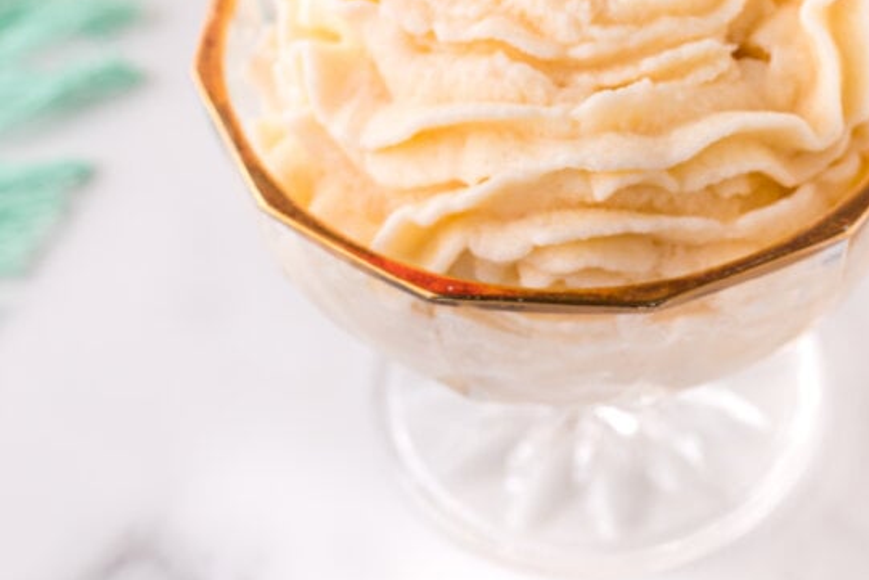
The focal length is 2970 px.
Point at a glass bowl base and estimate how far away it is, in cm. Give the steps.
Location: (611, 468)
Edge pixels: (407, 481), (811, 452)
Size in pixels = √((811 - 407)² + (481 - 452)²) = 405 px
Real size ≈ 5.7 cm
Depth = focal length × real size / size in pixels = 2970 × 5.7 / 405 = 41.8 cm
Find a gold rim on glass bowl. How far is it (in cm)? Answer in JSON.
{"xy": [585, 296], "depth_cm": 34.6}
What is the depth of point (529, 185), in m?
0.355
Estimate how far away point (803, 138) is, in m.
0.357
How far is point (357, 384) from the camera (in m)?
0.423
